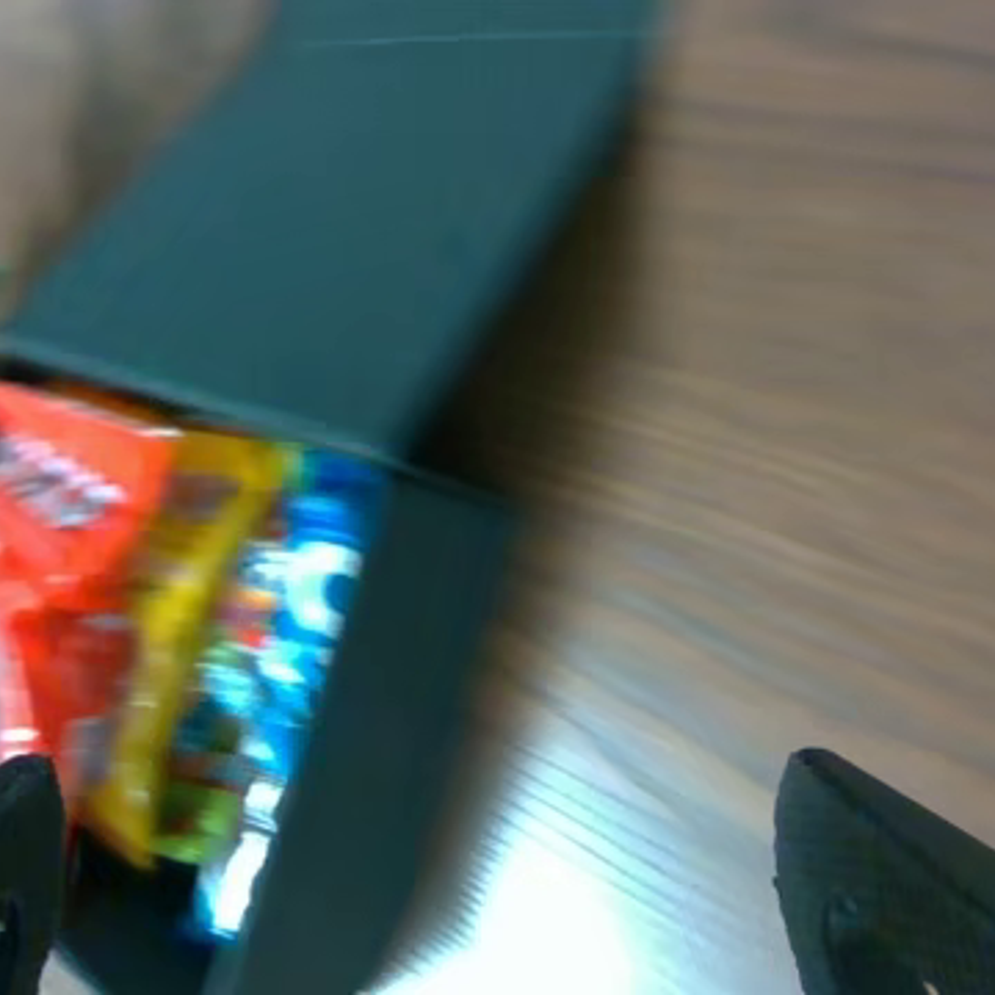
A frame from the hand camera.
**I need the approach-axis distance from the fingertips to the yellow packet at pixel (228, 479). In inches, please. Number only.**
8.6

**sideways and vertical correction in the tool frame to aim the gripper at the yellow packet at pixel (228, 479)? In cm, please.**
left by 6.4 and down by 5.6

